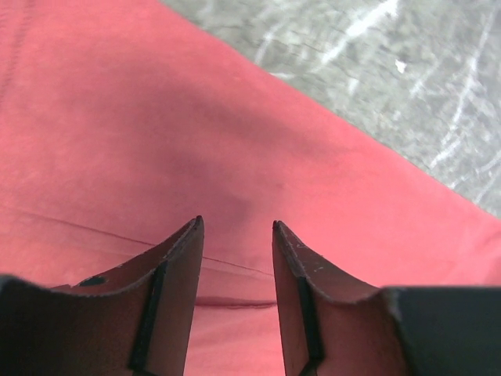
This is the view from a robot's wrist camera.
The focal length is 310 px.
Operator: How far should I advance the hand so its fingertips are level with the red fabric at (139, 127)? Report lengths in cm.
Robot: 3.8 centimetres
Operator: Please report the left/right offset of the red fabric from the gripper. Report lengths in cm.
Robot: Left 4.9 centimetres
